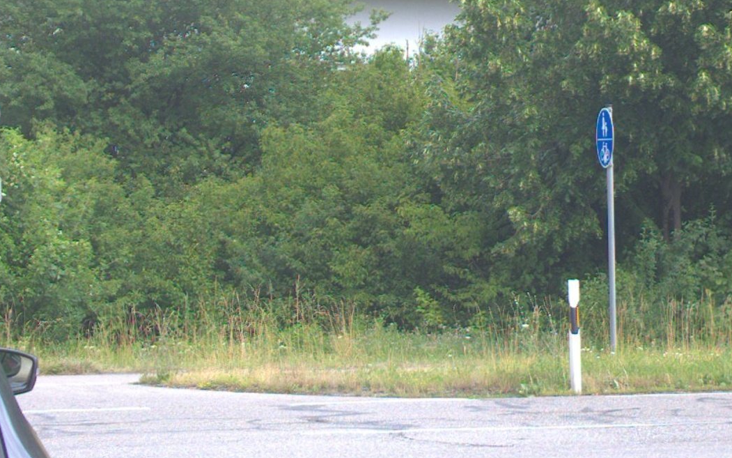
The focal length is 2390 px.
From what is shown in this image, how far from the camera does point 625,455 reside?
14.8m

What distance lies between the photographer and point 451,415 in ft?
61.5

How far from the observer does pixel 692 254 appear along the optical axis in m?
29.6

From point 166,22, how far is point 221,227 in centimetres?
430

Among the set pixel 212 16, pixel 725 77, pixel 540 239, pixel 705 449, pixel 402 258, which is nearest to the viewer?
pixel 705 449

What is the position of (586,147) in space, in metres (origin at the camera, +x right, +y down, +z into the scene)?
(2.83, -1.04, 30.65)

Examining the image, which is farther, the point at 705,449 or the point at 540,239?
the point at 540,239

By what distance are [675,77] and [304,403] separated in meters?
9.62

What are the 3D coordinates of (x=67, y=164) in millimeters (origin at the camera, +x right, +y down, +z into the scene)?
(-3998, -853, 32149)

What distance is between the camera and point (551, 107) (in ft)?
95.5

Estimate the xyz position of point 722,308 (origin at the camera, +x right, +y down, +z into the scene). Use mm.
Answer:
(4440, 980, 29623)

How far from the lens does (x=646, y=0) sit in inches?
1146

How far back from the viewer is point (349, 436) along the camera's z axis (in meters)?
16.7

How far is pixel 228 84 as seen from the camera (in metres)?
36.9

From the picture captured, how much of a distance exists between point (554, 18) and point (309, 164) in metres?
5.16

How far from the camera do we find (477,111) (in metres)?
32.9

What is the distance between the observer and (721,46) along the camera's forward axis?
95.1ft

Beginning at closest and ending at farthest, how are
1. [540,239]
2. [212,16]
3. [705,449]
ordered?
[705,449], [540,239], [212,16]

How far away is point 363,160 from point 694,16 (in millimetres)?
6569

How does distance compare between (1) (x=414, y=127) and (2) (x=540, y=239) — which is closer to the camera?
(2) (x=540, y=239)

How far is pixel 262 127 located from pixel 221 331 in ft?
16.4

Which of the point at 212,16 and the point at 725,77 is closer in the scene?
the point at 725,77

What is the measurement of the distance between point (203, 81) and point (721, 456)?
22315 mm
